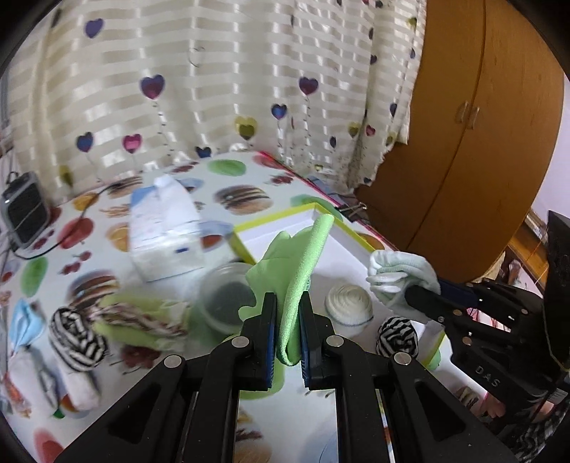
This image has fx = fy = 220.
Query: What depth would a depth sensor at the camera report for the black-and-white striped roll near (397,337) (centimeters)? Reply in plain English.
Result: The depth at the black-and-white striped roll near (397,337) is 19.2 cm.
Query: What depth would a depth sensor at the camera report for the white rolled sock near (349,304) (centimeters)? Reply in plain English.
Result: From the viewpoint of this photo, the white rolled sock near (349,304) is 16.4 cm away.
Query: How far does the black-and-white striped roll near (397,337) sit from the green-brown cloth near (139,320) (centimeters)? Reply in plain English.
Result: The real-world distance between the green-brown cloth near (139,320) and the black-and-white striped roll near (397,337) is approximately 25.5 cm.
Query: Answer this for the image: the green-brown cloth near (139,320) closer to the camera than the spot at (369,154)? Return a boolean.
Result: true
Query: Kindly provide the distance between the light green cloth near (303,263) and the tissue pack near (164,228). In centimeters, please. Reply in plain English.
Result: Between the light green cloth near (303,263) and the tissue pack near (164,228), the distance is 17.9 cm.
